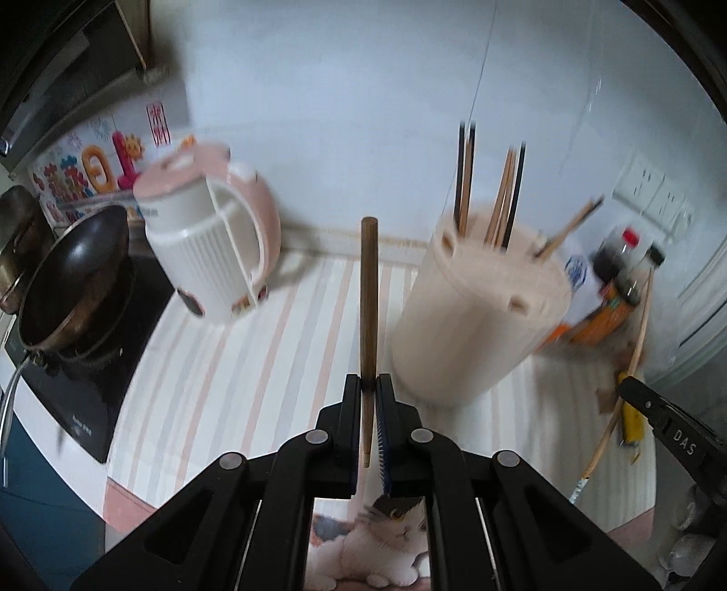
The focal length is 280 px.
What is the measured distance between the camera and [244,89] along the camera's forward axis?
0.26 meters

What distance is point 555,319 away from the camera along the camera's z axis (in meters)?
0.19

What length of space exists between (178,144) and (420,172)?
1.313 ft

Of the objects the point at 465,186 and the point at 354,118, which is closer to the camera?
the point at 465,186

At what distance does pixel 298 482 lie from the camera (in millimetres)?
59

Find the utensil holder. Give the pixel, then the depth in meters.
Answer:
(477, 309), 0.208 meters

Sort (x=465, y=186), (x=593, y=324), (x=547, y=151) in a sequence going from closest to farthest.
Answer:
(x=465, y=186) < (x=547, y=151) < (x=593, y=324)

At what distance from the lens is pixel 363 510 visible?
263mm

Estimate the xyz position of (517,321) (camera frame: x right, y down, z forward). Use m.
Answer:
(0.117, 0.009, 0.194)

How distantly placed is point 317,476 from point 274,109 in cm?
40.4

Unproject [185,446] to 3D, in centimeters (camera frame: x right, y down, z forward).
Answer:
(-24.1, 18.1, 27.8)

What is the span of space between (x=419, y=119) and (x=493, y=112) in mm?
98

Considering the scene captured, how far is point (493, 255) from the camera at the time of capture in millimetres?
235

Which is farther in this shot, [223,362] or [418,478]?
[223,362]

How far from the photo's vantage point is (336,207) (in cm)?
42.7

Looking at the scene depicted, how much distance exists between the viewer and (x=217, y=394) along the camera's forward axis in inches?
12.92

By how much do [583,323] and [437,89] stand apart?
0.41 m

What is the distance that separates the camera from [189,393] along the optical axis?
12.70 inches

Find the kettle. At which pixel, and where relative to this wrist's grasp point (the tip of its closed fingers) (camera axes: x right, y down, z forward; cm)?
[214,255], offset (-19.0, -10.2, 17.4)
